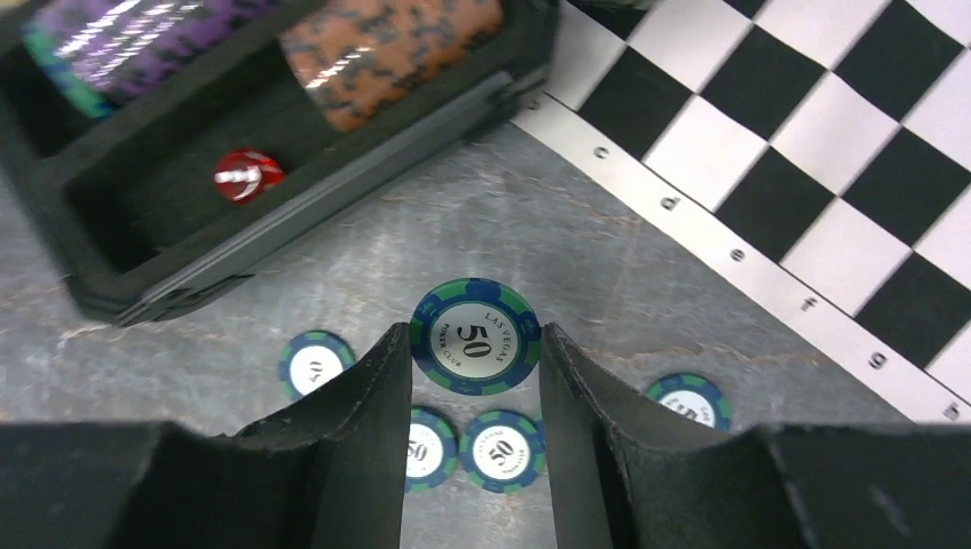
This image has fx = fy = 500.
What's the red die at column 247, row 174's width? Answer: 22 mm
How far off is the red die at column 247, row 174 from the black case at column 207, row 240? Answer: 28 mm
